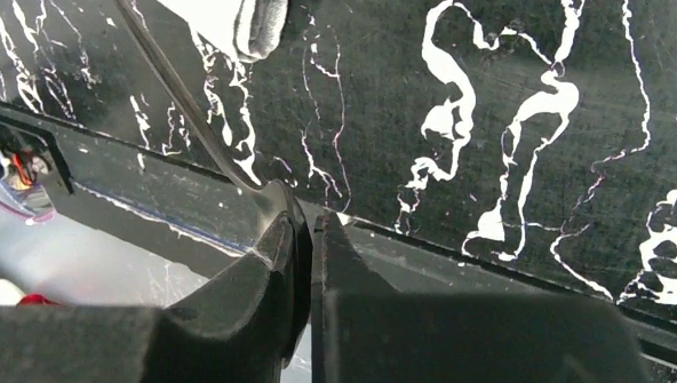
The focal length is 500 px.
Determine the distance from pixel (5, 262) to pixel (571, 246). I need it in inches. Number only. 31.6
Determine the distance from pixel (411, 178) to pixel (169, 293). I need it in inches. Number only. 13.2
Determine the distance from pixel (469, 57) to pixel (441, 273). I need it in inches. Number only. 5.2
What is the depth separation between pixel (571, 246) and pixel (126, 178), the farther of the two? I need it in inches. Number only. 6.7
